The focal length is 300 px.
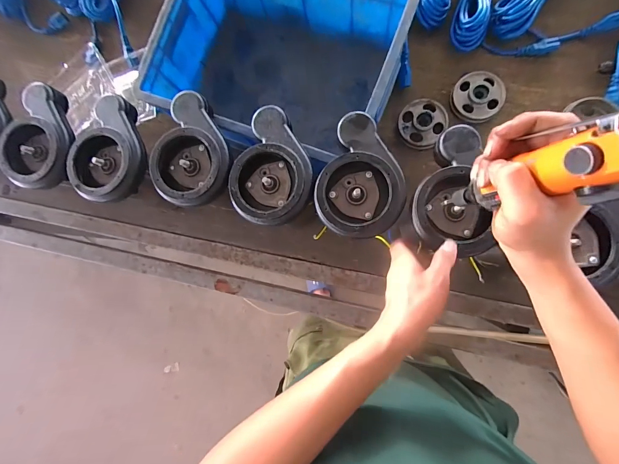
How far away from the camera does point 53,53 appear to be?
0.916m

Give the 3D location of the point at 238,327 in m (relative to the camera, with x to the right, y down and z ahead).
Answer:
(-0.339, 0.453, 1.436)

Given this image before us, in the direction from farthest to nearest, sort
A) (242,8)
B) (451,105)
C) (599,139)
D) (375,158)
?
(242,8) → (451,105) → (375,158) → (599,139)

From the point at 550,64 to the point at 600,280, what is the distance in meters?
0.429

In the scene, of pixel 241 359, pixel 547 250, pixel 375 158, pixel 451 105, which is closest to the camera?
pixel 547 250

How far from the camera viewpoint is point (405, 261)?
1.171 feet

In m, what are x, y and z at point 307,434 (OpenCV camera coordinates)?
(-0.002, 0.189, 0.282)

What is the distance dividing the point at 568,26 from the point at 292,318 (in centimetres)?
134.0

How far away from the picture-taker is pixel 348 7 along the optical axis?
528 millimetres

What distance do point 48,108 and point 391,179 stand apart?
1.881 ft

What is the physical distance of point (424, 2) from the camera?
22.06 inches

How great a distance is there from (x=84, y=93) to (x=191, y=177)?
0.443m

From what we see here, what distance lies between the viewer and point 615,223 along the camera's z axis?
357 millimetres

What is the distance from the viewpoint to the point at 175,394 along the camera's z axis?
155.3 cm

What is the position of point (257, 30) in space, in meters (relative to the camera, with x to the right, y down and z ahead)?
(-0.114, -0.439, 0.657)

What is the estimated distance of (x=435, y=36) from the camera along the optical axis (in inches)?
23.60

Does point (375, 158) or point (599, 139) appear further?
point (375, 158)

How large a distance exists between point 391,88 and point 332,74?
0.211 meters

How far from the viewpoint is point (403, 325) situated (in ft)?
1.002

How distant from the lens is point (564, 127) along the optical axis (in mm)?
217

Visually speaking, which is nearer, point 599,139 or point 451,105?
point 599,139

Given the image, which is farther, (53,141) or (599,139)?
(53,141)

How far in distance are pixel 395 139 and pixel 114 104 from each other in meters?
0.484
